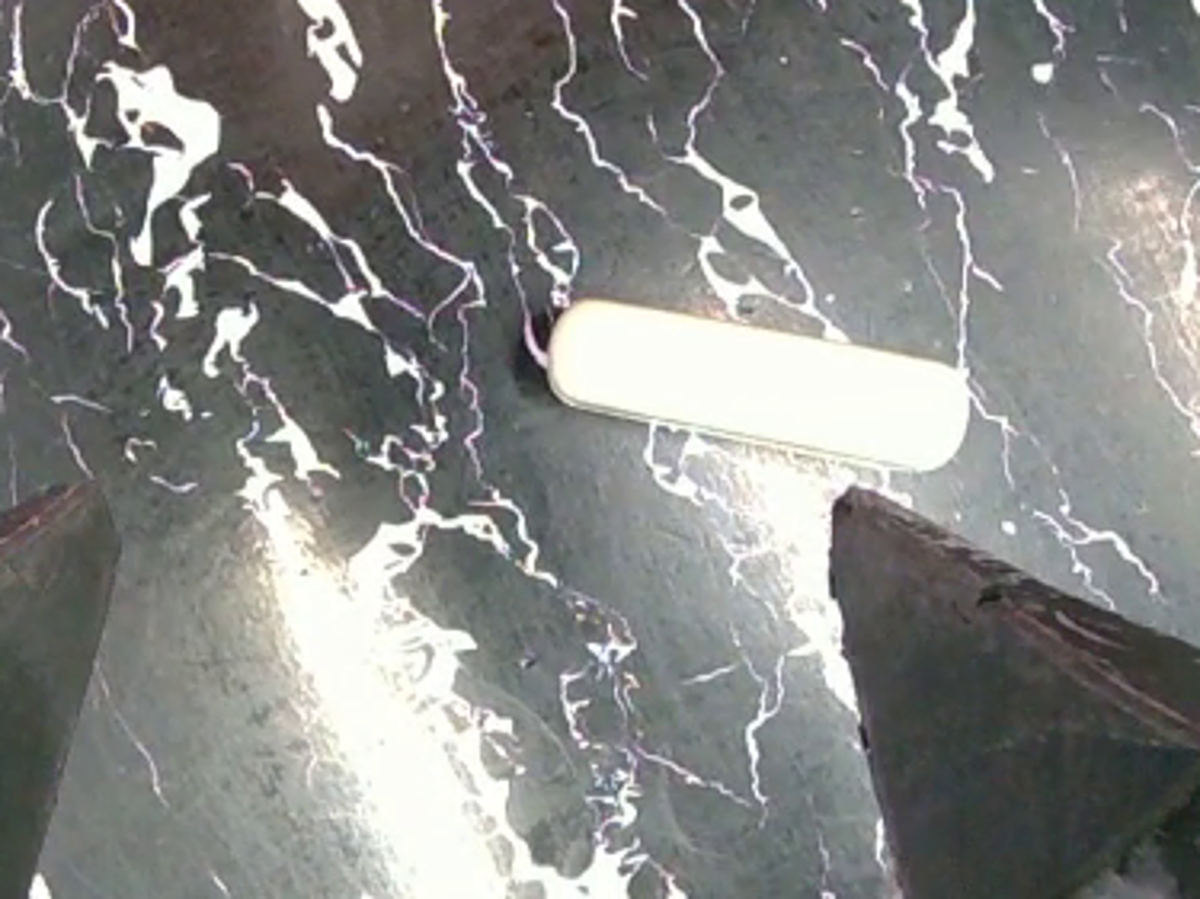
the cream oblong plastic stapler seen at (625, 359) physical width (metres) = 0.03
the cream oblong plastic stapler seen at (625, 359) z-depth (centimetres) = 32
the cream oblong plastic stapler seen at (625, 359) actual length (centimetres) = 10
